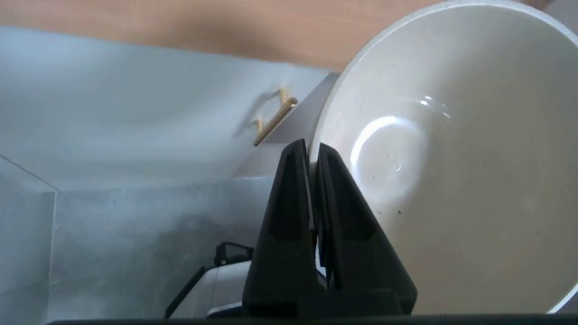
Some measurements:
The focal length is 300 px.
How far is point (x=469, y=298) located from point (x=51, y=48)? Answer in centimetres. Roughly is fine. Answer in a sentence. The real-world distance between point (x=469, y=298) and point (x=51, y=48) is approximately 30 cm.
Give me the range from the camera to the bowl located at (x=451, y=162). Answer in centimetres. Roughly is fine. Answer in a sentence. The bowl located at (x=451, y=162) lies at roughly 17 cm from the camera.
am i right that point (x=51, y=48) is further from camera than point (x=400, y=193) Yes
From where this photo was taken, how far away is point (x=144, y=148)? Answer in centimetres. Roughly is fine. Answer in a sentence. From where the picture was taken, point (x=144, y=148) is about 46 cm away.
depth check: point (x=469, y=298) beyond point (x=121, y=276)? No
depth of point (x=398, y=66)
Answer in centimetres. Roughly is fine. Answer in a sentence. Point (x=398, y=66) lies at roughly 14 cm from the camera.
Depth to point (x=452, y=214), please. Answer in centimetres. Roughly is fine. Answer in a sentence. The camera is separated from point (x=452, y=214) by 17 cm.
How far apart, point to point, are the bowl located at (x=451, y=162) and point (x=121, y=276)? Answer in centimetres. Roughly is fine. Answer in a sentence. Between the bowl located at (x=451, y=162) and point (x=121, y=276), the distance is 89 cm.
